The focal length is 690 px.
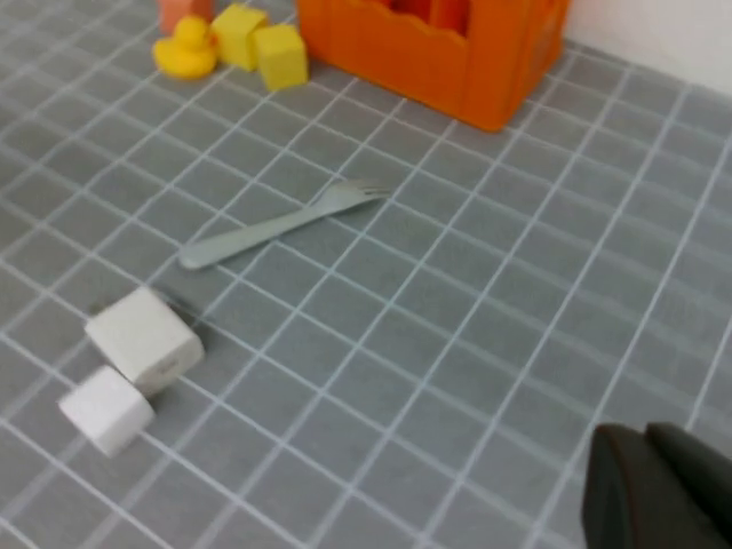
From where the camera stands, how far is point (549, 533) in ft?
1.254

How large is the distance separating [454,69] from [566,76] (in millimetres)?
124

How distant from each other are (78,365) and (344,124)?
0.277 meters

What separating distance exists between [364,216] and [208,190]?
12.0 centimetres

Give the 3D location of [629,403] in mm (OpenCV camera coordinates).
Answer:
(162, 69, 426)

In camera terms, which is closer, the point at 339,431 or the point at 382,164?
the point at 339,431

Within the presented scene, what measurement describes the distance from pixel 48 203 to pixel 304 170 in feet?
0.621

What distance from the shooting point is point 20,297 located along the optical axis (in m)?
0.465

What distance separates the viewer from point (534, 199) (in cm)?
52.0

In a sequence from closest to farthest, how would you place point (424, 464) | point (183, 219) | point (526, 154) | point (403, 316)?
point (424, 464) < point (403, 316) < point (183, 219) < point (526, 154)

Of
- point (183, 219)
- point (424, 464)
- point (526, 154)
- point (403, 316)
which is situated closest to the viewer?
point (424, 464)

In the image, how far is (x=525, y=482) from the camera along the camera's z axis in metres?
0.398

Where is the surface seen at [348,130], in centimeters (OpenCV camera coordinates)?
(-1.3, -12.9, 56.2)

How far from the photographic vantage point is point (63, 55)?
2.020ft

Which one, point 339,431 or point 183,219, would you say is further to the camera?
point 183,219

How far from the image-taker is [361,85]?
59.4 cm

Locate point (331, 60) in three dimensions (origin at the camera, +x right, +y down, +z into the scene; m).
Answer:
(-0.028, -0.200, 0.605)

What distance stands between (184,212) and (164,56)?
0.163 metres

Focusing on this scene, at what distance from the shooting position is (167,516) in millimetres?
383

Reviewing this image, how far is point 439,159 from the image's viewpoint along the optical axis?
0.544 meters

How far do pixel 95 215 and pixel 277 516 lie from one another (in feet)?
0.862

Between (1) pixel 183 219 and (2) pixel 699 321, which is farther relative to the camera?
(1) pixel 183 219

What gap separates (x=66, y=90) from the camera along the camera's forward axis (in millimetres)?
588
